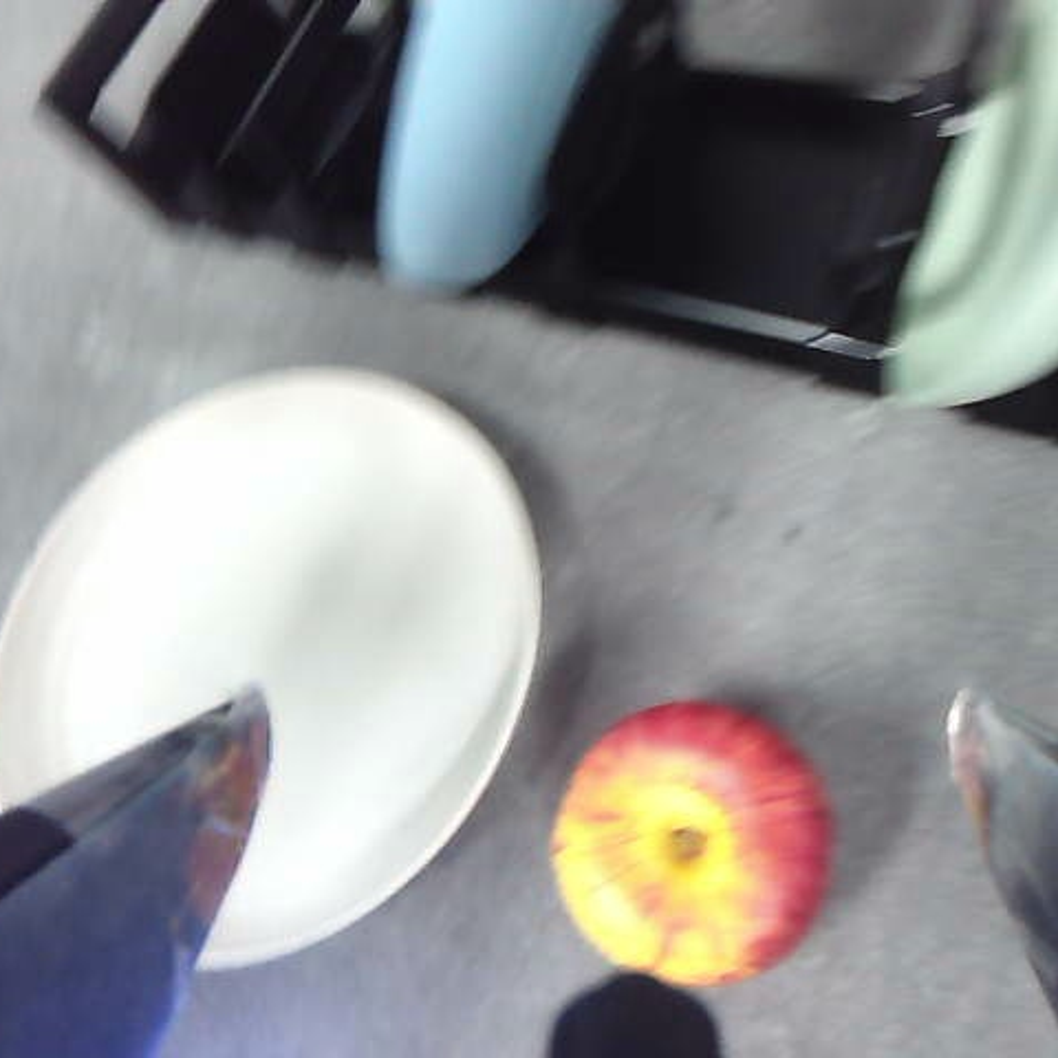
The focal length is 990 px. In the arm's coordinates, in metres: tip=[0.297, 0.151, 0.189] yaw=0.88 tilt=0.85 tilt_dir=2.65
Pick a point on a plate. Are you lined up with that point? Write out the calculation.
Plate: at (270, 638)
Going straight down, the gripper lands at: (722, 847)
Error right in the image ≈ -0.163 m
Error up in the image ≈ 0.083 m
Image right, in the arm's axes = (cos(yaw), sin(yaw)) = (cos(0.88), sin(0.88)) = (0.637, 0.771)
Image up, in the arm's axes = (-sin(yaw), cos(yaw)) = (-0.771, 0.637)
Move = error right · image right + error up · image up = -0.163 · (0.637, 0.771) + 0.083 · (-0.771, 0.637) = (-0.168, -0.073) m
Target = tip + move = (0.297, 0.151) + (-0.168, -0.073) = (0.129, 0.078) m
Distance to move = √((-0.168)² + (-0.073)²) = 0.183 m
Lined up (within 0.02 m)? 0.183 ≥ 0.02, so no
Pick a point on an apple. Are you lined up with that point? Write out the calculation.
Apple: at (693, 843)
Going straight down, the gripper lands at: (722, 847)
Error right in the image ≈ -0.007 m
Error up in the image ≈ 0.002 m
Image right, in the arm's axes = (cos(yaw), sin(yaw)) = (cos(0.88), sin(0.88)) = (0.637, 0.771)
Image up, in the arm's axes = (-sin(yaw), cos(yaw)) = (-0.771, 0.637)
Move = error right · image right + error up · image up = -0.007 · (0.637, 0.771) + 0.002 · (-0.771, 0.637) = (-0.006, -0.004) m
Target = tip + move = (0.297, 0.151) + (-0.006, -0.004) = (0.291, 0.147) m
Distance to move = √((-0.006)² + (-0.004)²) = 0.007 m
Lined up (within 0.02 m)? 0.007 < 0.02, so yes
